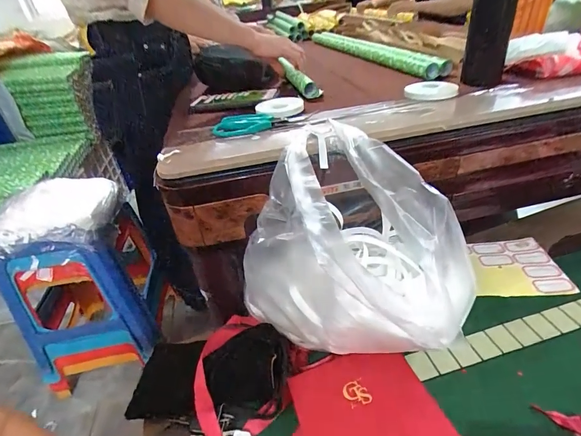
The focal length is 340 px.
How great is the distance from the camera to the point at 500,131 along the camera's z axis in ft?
1.545

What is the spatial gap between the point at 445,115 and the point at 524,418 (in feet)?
1.275

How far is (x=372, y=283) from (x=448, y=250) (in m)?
0.076

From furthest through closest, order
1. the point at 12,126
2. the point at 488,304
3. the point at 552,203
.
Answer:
1. the point at 12,126
2. the point at 552,203
3. the point at 488,304

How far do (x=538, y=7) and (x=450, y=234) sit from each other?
6.794ft

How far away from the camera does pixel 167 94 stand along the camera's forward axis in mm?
772

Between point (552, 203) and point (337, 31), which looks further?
point (337, 31)

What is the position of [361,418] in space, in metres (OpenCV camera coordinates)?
(0.076, 0.214, 0.365)

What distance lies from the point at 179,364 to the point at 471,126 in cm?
52.4

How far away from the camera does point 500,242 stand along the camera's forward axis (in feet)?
2.035

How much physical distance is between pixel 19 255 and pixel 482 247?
988 mm

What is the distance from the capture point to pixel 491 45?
1.858 ft

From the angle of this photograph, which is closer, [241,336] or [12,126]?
[241,336]

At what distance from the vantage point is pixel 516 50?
562 mm

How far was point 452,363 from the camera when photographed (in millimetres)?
450

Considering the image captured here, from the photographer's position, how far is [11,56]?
5.264 ft

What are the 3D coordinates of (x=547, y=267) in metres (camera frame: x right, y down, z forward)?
(0.416, 0.080, 0.553)

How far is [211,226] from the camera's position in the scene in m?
0.462

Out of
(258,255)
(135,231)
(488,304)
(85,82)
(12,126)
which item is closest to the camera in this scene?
(258,255)

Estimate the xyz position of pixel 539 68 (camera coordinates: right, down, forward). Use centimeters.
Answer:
(39.1, -23.5, 53.5)

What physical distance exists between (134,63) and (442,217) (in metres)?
0.710

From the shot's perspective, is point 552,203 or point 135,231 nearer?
point 552,203

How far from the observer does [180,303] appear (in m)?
1.176
